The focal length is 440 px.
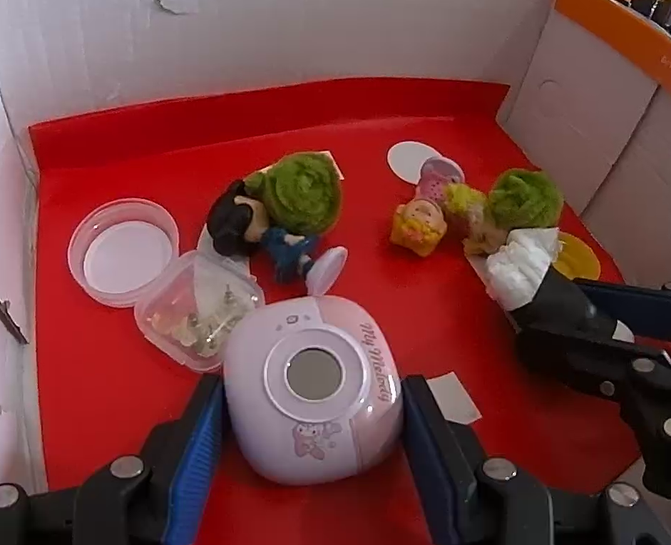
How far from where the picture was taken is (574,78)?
0.648 ft

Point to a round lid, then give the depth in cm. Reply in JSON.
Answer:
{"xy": [123, 250], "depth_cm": 14.5}

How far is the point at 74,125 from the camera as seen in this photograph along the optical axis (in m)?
0.151

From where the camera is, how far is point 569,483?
0.120 metres

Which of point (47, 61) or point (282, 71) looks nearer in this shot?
point (47, 61)

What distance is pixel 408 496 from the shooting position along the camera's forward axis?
0.371ft

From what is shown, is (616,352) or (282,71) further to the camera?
(282,71)

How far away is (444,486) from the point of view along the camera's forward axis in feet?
0.250

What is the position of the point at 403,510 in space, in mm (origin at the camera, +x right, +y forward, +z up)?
(20, 110, -67)

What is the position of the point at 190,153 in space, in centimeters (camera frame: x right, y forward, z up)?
(-6.5, 18.4, 5.4)

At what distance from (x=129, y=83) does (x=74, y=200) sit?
0.176ft

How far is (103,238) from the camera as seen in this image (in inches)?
5.77

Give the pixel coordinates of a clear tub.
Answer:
(197, 314)

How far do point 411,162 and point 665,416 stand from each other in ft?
0.533

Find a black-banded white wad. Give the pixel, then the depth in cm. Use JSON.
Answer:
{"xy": [533, 279], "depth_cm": 14.6}

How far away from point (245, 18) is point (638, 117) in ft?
0.615

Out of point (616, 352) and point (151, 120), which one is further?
point (151, 120)

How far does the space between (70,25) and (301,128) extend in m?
0.118

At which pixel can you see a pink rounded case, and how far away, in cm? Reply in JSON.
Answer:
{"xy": [311, 386], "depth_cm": 10.3}

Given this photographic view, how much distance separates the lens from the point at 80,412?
0.111m

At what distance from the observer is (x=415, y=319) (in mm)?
154
